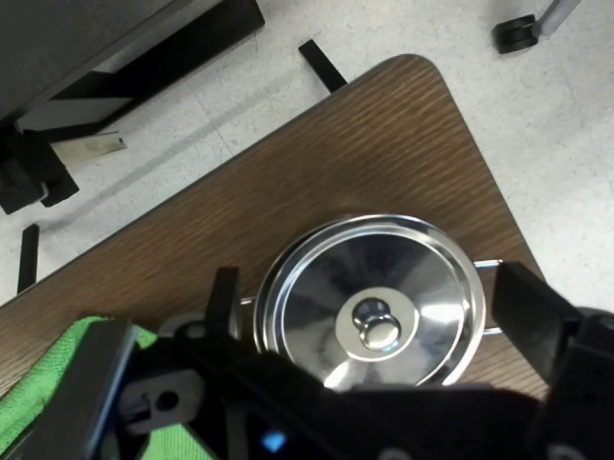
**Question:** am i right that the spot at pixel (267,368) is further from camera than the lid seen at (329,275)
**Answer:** nope

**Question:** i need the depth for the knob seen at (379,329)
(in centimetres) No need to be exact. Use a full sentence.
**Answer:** The knob seen at (379,329) sits 21 centimetres from the camera.

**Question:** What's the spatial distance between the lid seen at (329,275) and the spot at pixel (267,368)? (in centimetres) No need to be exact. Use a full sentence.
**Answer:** Taking depth into account, the lid seen at (329,275) and the spot at pixel (267,368) are 12 centimetres apart.

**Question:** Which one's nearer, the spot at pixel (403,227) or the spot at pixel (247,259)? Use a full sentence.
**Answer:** Between the spot at pixel (403,227) and the spot at pixel (247,259), the lens is nearest to the spot at pixel (403,227).

